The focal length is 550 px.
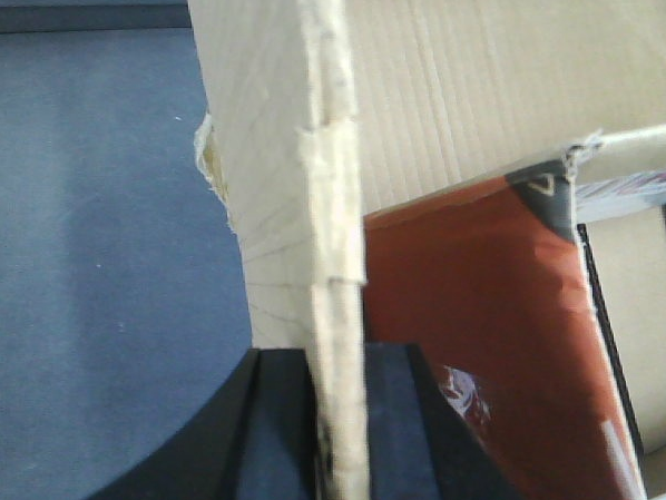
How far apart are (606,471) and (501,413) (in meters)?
0.037

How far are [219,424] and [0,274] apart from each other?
542 mm

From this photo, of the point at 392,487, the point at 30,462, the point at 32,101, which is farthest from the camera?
the point at 32,101

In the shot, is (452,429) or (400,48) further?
(400,48)

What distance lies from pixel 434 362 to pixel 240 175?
10.4 centimetres

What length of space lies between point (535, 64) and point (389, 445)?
299 mm

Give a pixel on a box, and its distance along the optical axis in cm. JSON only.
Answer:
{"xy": [480, 79], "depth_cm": 30.8}

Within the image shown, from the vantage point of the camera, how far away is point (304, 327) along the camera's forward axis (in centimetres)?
9.5

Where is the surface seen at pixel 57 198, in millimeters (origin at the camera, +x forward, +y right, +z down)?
(605, -304, -57)

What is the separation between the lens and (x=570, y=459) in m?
0.158

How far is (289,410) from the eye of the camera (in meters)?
0.086

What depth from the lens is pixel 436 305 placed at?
186 millimetres

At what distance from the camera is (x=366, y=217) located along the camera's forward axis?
9.01 inches

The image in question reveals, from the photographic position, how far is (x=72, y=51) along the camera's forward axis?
2.328 feet

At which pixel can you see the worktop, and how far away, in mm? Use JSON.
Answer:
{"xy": [90, 260], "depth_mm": 573}

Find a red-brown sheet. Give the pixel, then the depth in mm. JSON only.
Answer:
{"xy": [469, 346], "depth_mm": 179}

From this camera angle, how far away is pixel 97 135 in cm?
66.6

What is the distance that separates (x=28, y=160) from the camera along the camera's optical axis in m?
0.619

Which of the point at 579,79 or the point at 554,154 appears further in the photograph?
the point at 579,79

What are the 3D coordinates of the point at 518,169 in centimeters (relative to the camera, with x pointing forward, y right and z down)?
(13.7, 4.6, -2.0)
